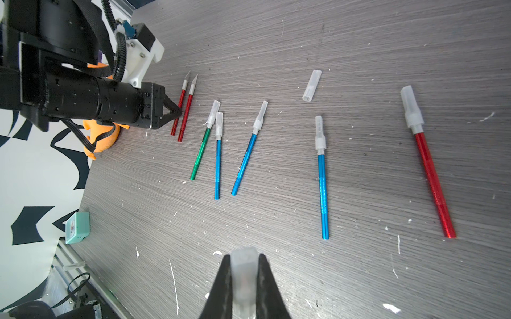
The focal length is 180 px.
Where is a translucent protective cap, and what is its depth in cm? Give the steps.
Location: (316, 73)
Edges: (306, 101), (318, 70)
Size in pixels = √((318 − 306)² + (101 − 70)²) = 33 px
Real size ≈ 4.5 cm
Distance from the camera = focal length × real size ÷ size in pixels = 180 × 4.5 ÷ 33 = 24.5 cm
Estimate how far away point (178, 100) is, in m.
0.401
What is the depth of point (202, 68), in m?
0.379
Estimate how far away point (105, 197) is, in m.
0.482
